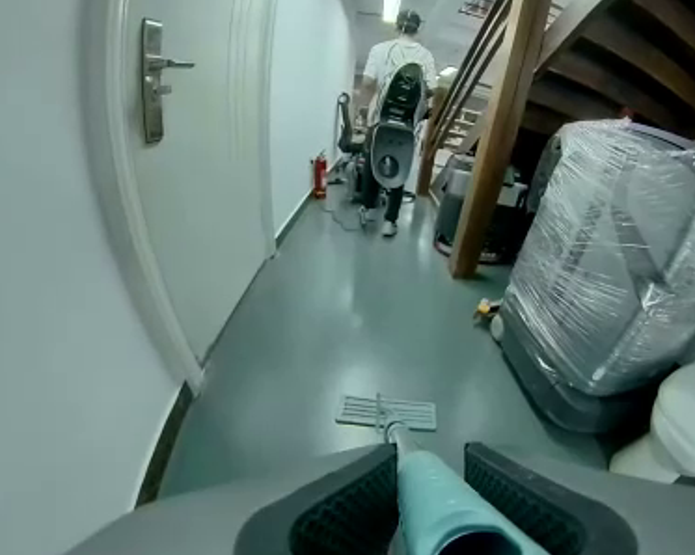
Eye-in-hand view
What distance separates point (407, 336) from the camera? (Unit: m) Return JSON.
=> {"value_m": 1.509}
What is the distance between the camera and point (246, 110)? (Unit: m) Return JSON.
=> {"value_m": 1.513}
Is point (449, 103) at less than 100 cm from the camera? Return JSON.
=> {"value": false}
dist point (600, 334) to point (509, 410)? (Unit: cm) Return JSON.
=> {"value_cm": 56.4}
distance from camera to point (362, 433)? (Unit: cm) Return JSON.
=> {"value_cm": 103.5}
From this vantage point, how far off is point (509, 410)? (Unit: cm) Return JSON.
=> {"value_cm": 105.4}
